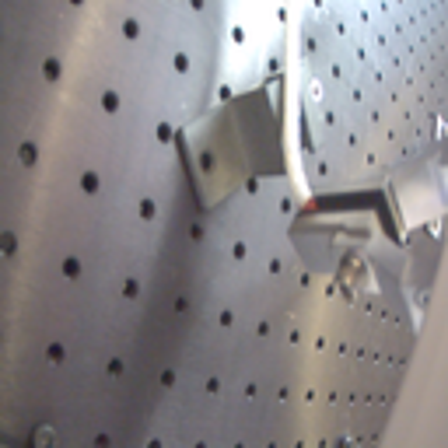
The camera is 0.135 metres above the tabletop.
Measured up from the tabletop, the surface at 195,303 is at 0.000 metres.
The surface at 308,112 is 0.028 metres above the tabletop.
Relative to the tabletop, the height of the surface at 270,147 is 0.021 metres.
